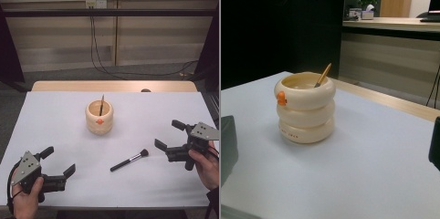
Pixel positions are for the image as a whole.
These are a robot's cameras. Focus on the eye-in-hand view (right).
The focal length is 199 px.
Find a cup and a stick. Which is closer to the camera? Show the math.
Cup: at (305, 107), depth: about 30.0 cm
Stick: at (323, 76), depth: about 34.3 cm
Compare the depths: 30.0 < 34.3
Closer to the camera: cup
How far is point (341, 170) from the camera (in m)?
0.284
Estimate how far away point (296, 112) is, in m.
0.309
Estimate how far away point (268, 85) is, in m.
0.599
